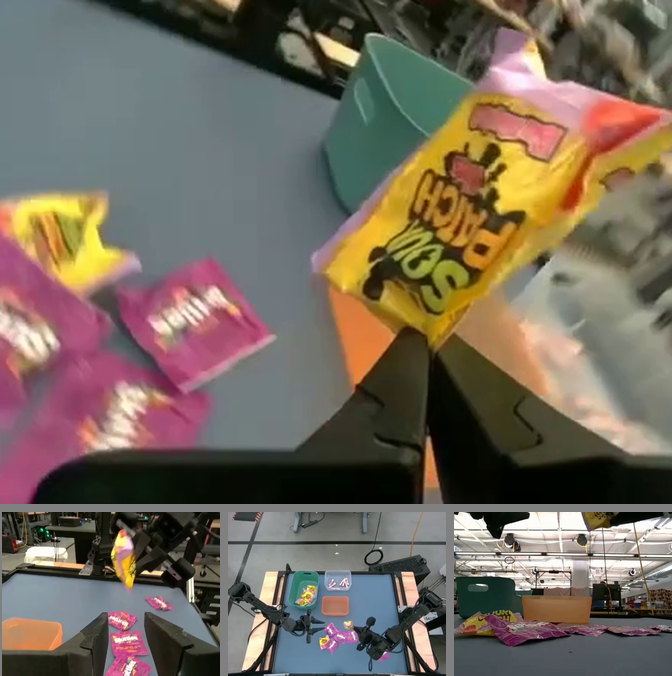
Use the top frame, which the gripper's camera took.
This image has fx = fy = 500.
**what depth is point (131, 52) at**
46.1 cm

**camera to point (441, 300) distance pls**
10.1 cm

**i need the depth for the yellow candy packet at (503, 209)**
10.1 cm

